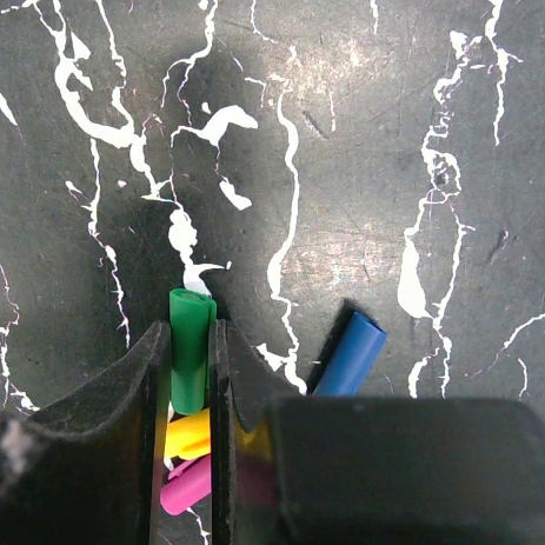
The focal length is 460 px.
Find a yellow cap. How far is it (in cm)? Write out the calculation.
Location: (188, 433)
Edge pixels: (187, 417), (187, 459)
Apparent size = 459 - 417 = 42 px
Physical size ~ 1.5 cm
Distance from the camera = focal length * physical size / apparent size = 460 * 1.5 / 42 = 16.4 cm
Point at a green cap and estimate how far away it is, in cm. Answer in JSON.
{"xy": [191, 310], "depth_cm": 13.8}
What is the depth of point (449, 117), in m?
0.131
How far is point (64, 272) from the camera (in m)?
0.145
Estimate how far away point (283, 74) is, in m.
0.127
